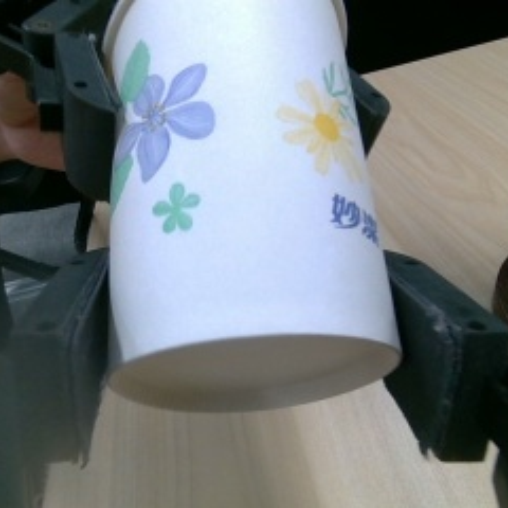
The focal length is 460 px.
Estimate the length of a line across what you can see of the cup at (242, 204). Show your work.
Physical size ≈ 4.4 cm
Edge pixels: (116, 207), (374, 202)
Size in the image = sqrt((374 - 116)^2 + (207 - 202)^2) = 258 px
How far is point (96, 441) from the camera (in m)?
0.204
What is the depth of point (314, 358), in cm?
7.2
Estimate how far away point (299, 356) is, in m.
0.071
